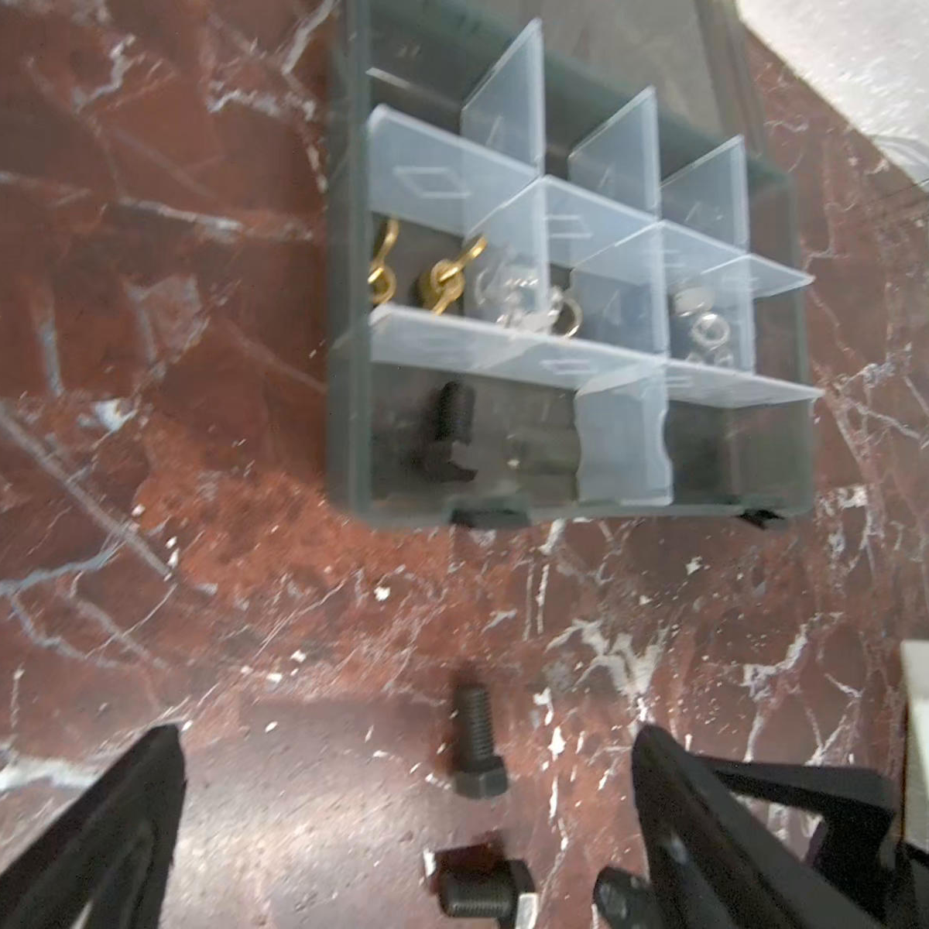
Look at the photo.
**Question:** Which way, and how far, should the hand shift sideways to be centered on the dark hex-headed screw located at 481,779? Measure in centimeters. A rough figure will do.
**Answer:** 3 cm right

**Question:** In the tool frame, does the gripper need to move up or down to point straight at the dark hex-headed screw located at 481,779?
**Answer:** down

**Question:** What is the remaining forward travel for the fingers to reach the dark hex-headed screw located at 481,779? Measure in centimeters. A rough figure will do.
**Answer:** 8 cm

